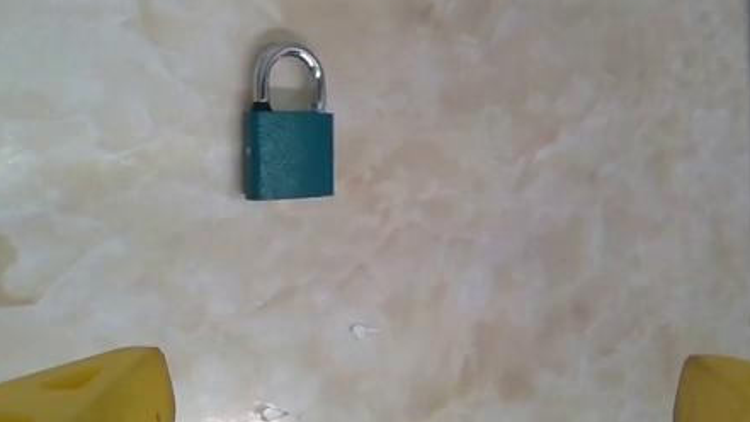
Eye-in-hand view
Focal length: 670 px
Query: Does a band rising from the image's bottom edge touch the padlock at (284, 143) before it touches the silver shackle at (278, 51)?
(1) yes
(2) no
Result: (1)
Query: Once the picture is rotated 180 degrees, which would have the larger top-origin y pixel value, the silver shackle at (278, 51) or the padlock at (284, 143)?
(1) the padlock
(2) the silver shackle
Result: (2)
